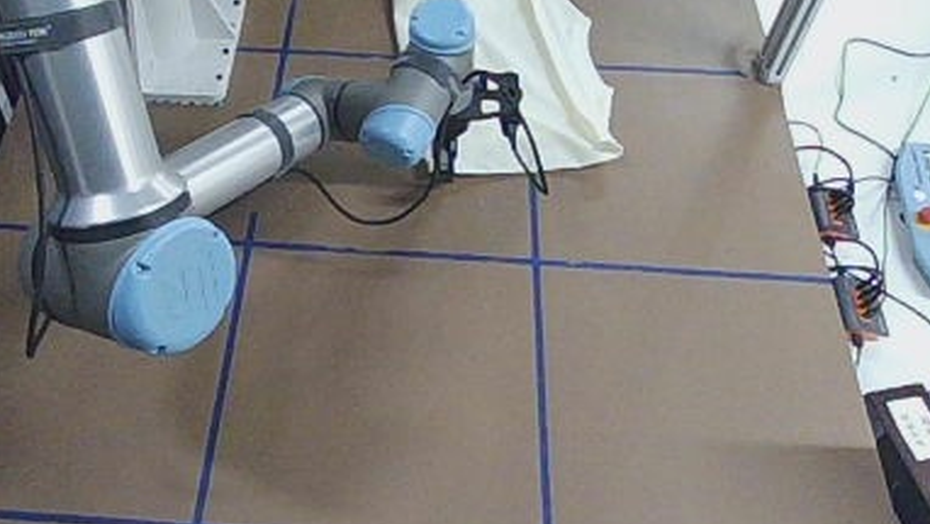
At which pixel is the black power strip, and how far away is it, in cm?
(860, 296), 128.0 cm
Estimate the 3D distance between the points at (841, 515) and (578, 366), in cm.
33.7
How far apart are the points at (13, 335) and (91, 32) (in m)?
0.62
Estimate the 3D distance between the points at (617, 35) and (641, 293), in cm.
51.8
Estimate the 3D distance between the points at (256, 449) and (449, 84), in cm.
48.4
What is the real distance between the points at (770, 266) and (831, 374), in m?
0.17
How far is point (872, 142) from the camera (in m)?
1.51
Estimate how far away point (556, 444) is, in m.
1.08
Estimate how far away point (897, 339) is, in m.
1.28
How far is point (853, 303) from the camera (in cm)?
128.0
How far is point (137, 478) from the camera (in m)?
1.06
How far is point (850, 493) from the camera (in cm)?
104.6
